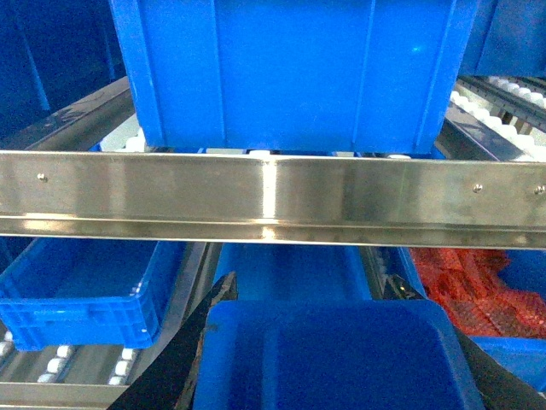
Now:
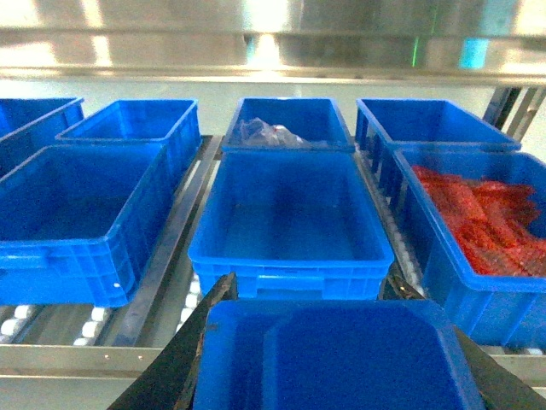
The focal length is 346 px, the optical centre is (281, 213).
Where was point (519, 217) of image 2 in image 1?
[492, 264]
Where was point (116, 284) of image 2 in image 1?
[143, 330]
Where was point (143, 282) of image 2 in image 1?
[165, 325]
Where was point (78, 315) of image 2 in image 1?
[110, 355]
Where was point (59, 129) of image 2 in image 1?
hidden
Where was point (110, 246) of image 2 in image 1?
[140, 301]
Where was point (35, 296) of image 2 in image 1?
[75, 340]
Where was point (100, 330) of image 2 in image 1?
[130, 369]
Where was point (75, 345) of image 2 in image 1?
[110, 384]
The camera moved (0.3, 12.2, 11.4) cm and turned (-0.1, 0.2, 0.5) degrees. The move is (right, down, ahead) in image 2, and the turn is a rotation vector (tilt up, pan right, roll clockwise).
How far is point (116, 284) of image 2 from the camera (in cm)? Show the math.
Same point in image 1: (143, 330)
Lens distortion: small
With the camera's turn undone = (143, 330) rotated by (0.1, -0.2, -0.5) degrees = (143, 331)
Parallax in y = 331 - 284 = 47 px
Pixels from centre = 331 - 213 = 118 px
Depth = (focal length * move down - pixels from centre * move ahead) / parallax = (346 * 12.2 - 118 * 11.4) / 47 = (4221.2 - 1345.2) / 47 = 2876 / 47 = 61.2 cm
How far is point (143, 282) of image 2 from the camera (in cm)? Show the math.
Same point in image 1: (165, 325)
Lens distortion: small
With the camera's turn undone = (165, 325) rotated by (0.1, -0.2, -0.5) degrees = (165, 325)
Parallax in y = 325 - 282 = 43 px
Pixels from centre = 325 - 213 = 112 px
Depth = (focal length * move down - pixels from centre * move ahead) / parallax = (346 * 12.2 - 112 * 11.4) / 43 = (4221.2 - 1276.8) / 43 = 2944.4 / 43 = 68.5 cm
